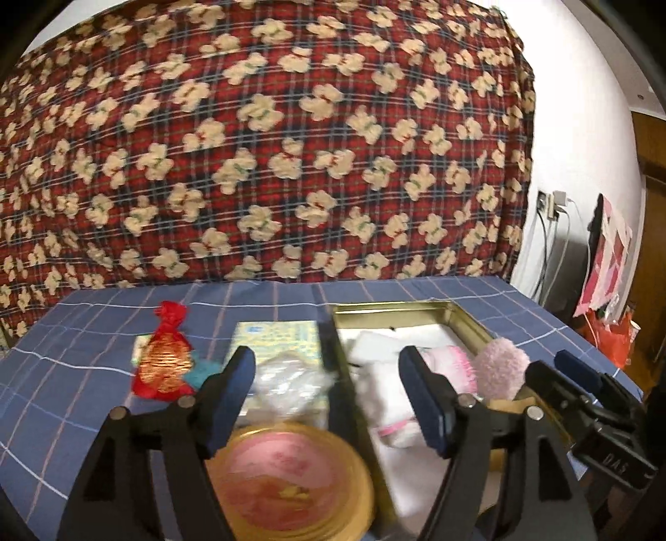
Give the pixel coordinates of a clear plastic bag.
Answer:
[287, 383]

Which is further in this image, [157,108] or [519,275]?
[519,275]

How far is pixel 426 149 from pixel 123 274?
728mm

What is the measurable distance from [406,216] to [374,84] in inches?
11.64

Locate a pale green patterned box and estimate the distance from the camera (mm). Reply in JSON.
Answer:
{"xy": [279, 337], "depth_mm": 256}

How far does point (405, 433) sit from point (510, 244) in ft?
2.172

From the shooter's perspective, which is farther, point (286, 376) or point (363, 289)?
point (363, 289)

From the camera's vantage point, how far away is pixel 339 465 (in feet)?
0.437

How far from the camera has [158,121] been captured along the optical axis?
12.29 inches

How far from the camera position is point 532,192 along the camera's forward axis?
585mm

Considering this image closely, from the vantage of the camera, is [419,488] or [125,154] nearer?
[419,488]

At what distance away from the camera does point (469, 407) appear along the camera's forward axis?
68 millimetres

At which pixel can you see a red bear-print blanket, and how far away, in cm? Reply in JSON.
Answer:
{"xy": [267, 146], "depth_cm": 39.1}

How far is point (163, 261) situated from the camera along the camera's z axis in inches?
17.17

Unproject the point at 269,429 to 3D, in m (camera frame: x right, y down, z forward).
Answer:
(-0.040, 0.102, 0.155)

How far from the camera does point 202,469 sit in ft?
0.153

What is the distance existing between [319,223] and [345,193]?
7.8cm

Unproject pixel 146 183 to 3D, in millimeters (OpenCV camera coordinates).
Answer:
(-330, -186, 355)

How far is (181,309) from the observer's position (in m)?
0.262

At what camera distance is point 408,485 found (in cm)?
15.1
